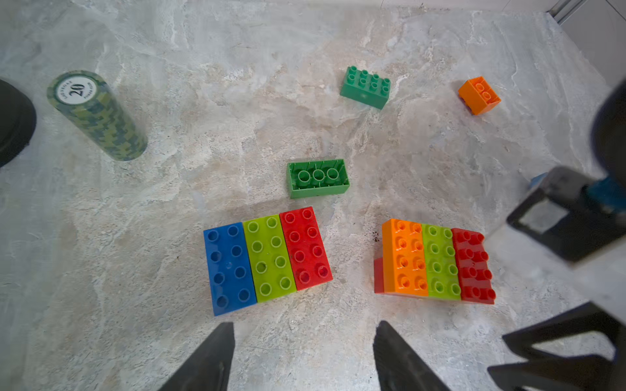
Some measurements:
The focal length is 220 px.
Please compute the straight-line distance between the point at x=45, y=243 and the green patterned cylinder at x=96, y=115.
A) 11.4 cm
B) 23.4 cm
A
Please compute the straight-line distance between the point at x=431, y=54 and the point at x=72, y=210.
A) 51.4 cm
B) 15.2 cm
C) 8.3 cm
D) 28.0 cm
A
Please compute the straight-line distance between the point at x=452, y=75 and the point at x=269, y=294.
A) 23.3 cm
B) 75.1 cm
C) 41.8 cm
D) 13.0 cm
C
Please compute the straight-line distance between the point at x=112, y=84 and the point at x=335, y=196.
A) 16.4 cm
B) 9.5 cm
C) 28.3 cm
C
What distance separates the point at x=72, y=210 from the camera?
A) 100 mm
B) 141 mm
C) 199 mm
C
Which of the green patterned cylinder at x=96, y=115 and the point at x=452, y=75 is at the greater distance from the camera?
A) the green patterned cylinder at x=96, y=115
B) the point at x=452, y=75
B
